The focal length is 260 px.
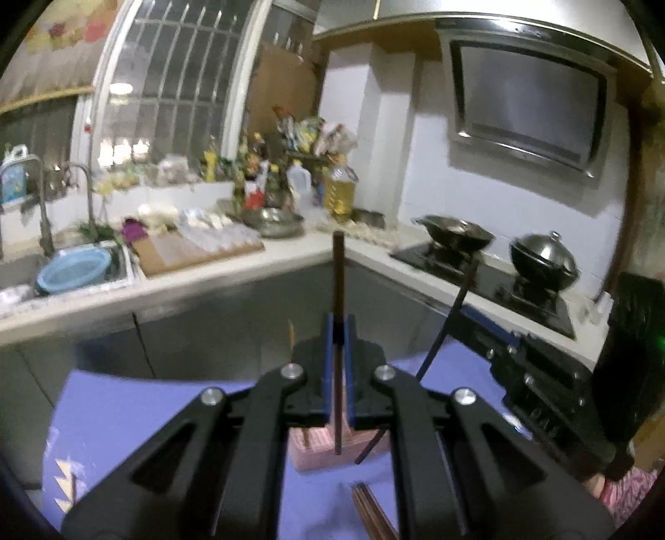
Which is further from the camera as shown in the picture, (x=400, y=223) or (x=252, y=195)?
(x=400, y=223)

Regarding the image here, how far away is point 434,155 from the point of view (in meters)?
1.16

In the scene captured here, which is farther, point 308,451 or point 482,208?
point 482,208

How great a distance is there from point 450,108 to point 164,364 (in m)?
1.38

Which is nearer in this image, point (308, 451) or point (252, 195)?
point (308, 451)

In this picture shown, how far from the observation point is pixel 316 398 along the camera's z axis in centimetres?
6.7

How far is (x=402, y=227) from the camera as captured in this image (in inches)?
52.53

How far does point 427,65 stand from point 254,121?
979 mm

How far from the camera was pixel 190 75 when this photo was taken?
855mm

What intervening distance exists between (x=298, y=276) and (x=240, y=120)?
32.25 inches

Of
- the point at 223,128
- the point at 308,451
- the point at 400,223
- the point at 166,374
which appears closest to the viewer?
the point at 308,451

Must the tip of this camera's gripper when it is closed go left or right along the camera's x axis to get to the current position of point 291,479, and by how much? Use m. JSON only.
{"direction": "left", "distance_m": 0.067}

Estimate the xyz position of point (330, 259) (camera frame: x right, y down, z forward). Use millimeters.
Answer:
(-26, -12, 942)

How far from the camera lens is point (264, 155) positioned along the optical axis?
3.722ft

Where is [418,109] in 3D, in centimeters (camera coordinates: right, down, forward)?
(43.1, -82.0, 114.2)

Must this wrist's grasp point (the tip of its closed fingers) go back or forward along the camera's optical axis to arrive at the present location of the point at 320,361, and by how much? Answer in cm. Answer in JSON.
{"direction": "back", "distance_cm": 4.9}

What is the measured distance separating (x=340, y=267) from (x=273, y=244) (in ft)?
2.56

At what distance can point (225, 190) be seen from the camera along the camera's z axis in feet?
3.42

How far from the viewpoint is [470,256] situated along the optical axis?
0.93m

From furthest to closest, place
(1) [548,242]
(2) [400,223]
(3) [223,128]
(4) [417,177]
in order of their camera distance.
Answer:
(2) [400,223]
(4) [417,177]
(3) [223,128]
(1) [548,242]

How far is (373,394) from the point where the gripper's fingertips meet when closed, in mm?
63

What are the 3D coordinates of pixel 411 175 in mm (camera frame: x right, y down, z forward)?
(393, -465, 1263)

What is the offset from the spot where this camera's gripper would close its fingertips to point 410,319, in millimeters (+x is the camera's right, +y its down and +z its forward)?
(251, 160, 714)

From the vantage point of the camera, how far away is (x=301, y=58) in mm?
1116

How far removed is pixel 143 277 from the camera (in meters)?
0.50

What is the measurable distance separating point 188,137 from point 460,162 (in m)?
1.34

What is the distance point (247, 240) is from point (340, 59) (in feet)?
3.78
